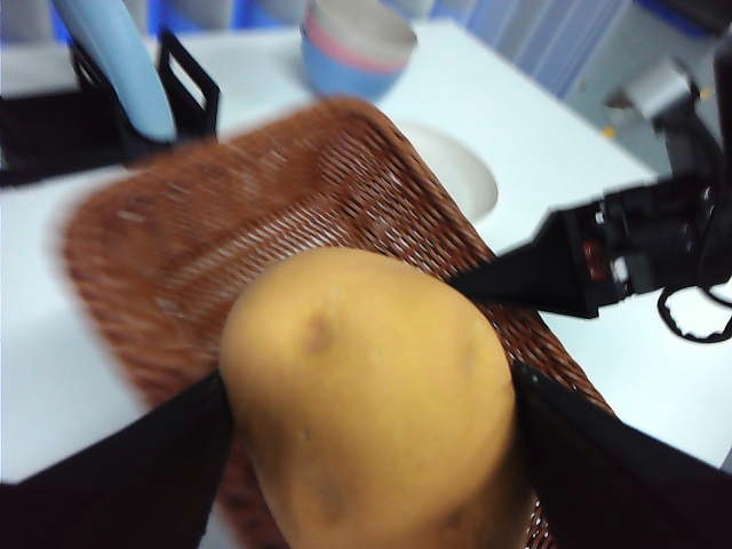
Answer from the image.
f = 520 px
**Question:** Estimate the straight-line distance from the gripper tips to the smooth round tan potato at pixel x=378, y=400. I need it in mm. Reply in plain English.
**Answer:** Close to 38 mm.

